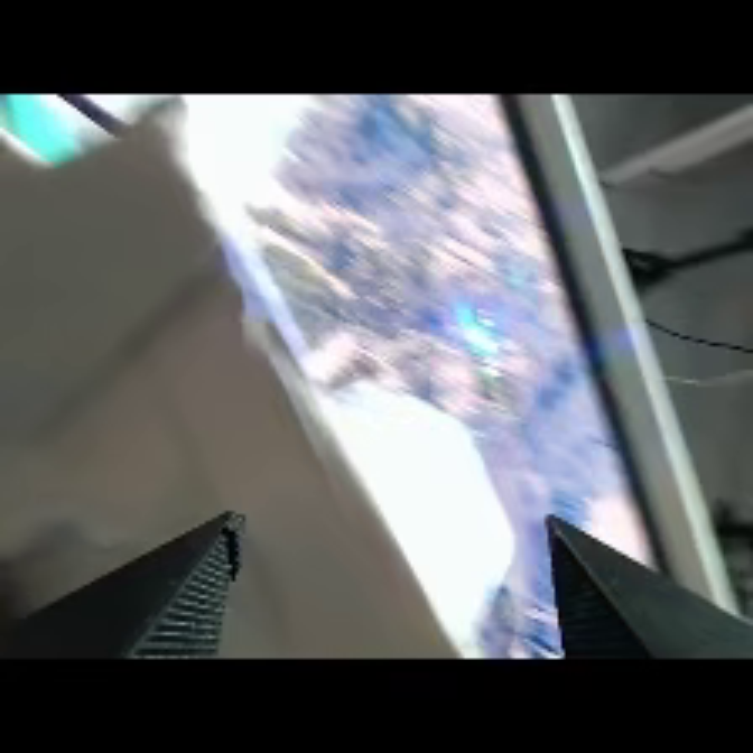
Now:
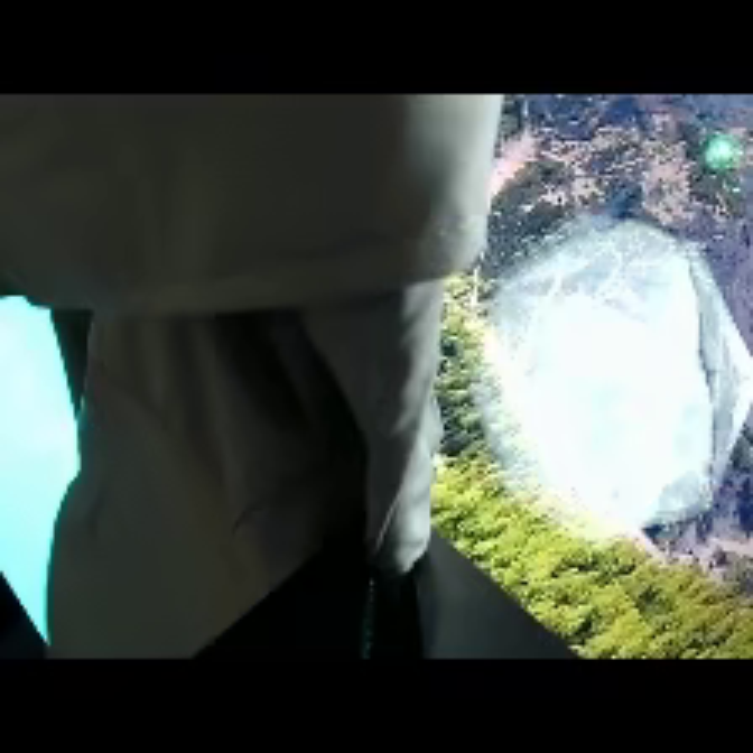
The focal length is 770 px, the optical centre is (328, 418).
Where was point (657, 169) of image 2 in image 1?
[444, 372]
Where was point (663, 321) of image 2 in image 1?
[448, 499]
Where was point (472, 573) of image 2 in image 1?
on the gripper
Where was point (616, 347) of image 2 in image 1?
[411, 521]
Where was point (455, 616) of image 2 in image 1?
on the gripper
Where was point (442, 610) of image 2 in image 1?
on the gripper
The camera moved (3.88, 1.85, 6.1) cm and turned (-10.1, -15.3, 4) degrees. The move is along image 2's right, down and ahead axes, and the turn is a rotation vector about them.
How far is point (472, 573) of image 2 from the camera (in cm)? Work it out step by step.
Match in image 1: it moves with the camera, so can't triangulate
Depth ~ 13.0 cm
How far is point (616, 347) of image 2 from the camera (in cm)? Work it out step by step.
Match in image 1: (411, 521)
Lens distortion: small
With the camera's turn undone = (411, 521) rotated by (10.1, 15.3, -4) degrees = (632, 372)
Parallax in y = 372 - 347 = 25 px
Pixels from centre = 372 - 418 = -46 px
Depth = (focal length * move down - pixels from centre * move ahead) / parallax = (770 * 1.85 - (-46) * 6.1) / 25 = (1424.5 - (-280.6)) / 25 = 1705.1 / 25 = 68.2 cm
